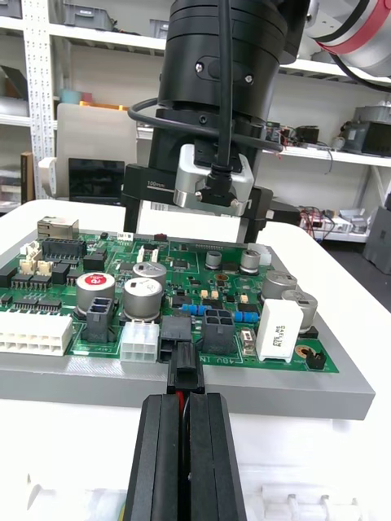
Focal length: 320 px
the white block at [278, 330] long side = 2.6 centimetres
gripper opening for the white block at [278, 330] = 1.6 centimetres
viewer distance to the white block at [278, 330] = 13.4 centimetres
